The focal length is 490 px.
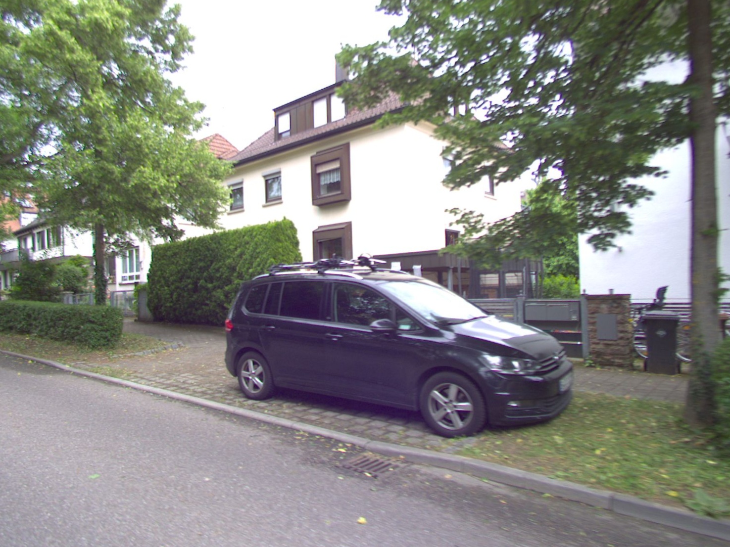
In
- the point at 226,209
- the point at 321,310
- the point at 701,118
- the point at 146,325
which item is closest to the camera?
the point at 701,118

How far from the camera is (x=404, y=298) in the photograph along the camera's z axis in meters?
5.36

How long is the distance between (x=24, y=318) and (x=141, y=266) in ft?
43.4

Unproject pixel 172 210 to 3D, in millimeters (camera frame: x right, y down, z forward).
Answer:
(-4923, -1551, 12271)

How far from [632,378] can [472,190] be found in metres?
13.7

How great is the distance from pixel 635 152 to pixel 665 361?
4.53 meters

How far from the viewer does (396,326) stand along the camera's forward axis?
201 inches

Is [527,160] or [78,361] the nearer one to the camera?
[527,160]

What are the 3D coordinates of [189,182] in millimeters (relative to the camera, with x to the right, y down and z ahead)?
(-4011, -2018, 11005)

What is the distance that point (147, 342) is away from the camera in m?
11.8

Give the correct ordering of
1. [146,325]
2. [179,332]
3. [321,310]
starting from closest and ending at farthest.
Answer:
[321,310] < [179,332] < [146,325]

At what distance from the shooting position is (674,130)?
14.9ft

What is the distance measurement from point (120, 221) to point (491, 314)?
6935 mm

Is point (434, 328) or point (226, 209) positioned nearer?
point (434, 328)

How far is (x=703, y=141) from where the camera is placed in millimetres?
4287

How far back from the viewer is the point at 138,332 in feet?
47.8

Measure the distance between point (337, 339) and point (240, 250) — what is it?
29.1ft

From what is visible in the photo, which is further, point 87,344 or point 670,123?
point 87,344

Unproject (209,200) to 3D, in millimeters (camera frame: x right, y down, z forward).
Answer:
(-3728, -1709, 11568)

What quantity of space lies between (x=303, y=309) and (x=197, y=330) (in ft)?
32.9

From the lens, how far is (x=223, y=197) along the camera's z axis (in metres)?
11.1

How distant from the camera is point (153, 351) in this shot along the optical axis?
1058cm

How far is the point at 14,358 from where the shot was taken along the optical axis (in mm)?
10312
